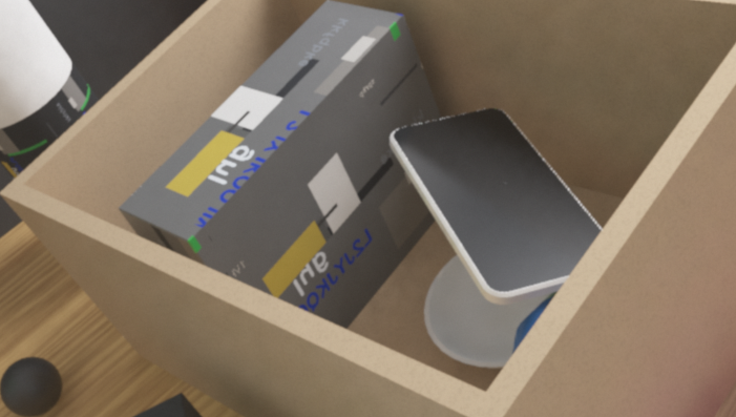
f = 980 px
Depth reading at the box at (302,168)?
about 0.577 m
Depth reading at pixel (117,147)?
about 0.644 m
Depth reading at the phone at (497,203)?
about 0.536 m
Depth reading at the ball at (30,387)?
about 0.681 m
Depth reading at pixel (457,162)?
about 0.567 m
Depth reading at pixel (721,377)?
about 0.509 m
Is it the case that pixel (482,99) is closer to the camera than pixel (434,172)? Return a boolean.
false
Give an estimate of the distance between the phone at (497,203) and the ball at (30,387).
about 0.361 m
